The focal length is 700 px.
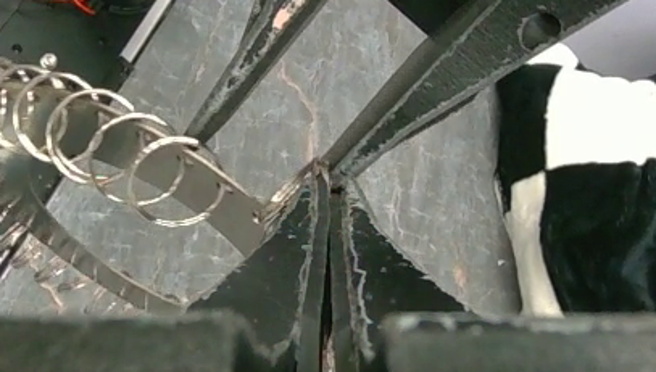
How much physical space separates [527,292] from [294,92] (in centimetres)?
27.1

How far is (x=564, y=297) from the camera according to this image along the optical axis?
0.578 m

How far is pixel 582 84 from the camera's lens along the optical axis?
64.2 cm

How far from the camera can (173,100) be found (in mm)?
501

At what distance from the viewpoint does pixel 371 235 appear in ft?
0.356

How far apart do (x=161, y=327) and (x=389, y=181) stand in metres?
0.570

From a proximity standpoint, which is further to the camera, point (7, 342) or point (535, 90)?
point (535, 90)

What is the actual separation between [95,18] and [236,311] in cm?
43.5

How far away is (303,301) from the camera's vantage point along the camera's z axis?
84 millimetres

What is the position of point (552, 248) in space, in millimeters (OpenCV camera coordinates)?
(187, 51, 586)

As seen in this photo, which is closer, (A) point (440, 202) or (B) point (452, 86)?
(B) point (452, 86)

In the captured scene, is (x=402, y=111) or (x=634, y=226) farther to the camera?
(x=634, y=226)

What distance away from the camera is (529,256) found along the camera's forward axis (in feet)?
2.012

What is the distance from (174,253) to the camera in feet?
1.579

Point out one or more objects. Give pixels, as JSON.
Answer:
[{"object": "rings", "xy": [94, 150]}]

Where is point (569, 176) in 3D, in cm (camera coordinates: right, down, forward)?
(20.5, -0.9, 59.0)

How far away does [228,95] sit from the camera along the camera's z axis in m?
0.165
